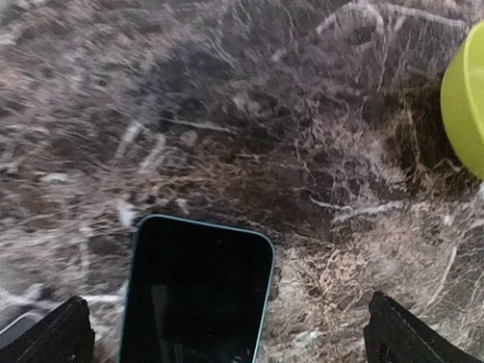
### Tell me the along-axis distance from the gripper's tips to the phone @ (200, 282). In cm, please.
5.6 cm

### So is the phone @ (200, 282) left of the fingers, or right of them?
left

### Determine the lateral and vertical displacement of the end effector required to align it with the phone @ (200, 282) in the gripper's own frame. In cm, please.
left: 1.5 cm, then down: 4.4 cm

